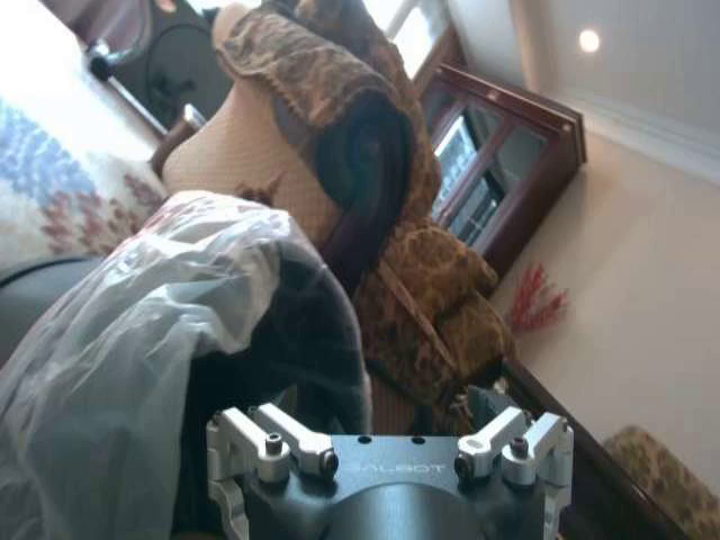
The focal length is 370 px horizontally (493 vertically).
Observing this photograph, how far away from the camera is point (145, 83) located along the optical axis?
196.2 cm

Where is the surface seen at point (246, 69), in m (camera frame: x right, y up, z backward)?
(-0.278, 0.364, -0.869)

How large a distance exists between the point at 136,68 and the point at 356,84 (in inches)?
69.89

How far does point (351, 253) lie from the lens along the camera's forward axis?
0.853 meters

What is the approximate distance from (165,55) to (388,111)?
1.771 meters

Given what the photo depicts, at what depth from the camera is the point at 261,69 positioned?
0.799m

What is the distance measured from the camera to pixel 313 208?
80.5 centimetres

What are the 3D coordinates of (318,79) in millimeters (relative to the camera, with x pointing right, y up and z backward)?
(-88, 286, -718)

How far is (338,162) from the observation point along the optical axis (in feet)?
2.468

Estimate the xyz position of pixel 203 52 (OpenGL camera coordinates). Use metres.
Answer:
(-0.908, 0.937, -2.059)

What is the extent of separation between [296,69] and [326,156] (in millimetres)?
153

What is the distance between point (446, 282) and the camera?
140.9cm

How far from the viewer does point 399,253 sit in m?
1.479

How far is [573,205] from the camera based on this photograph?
2.501 metres

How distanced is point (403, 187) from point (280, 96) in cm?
30.9

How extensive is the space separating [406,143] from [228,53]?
0.533 m

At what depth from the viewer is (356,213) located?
0.818 metres
